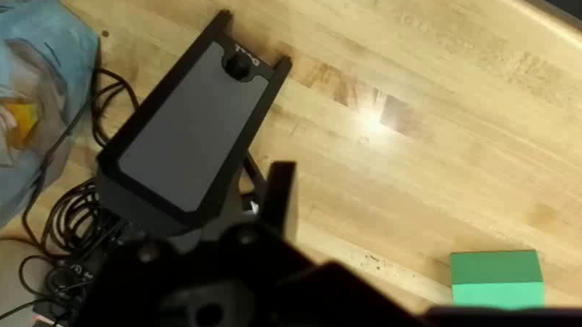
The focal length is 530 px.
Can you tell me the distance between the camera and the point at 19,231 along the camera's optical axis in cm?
59.2

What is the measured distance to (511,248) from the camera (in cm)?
45.8

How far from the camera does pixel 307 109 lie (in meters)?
0.421

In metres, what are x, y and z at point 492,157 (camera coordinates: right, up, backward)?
(0.159, 0.004, -0.407)

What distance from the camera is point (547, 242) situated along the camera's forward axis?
17.53 inches

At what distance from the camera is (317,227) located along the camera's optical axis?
49.4 cm

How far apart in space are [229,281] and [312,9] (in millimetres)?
292

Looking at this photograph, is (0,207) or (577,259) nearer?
(0,207)

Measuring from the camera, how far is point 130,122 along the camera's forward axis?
29.5 centimetres

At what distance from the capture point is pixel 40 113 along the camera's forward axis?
39.2 cm

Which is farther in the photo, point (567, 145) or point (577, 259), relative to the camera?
point (577, 259)

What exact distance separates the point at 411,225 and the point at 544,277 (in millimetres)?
131

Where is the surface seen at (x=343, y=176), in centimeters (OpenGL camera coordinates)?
(4.5, -1.1, -45.2)

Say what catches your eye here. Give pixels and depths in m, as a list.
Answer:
- wooden table (478,60): 0.362 m

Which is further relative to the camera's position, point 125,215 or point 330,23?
point 330,23

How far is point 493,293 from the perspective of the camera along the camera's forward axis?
45.1cm

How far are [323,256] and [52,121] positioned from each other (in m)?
0.259

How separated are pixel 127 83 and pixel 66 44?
0.055 metres
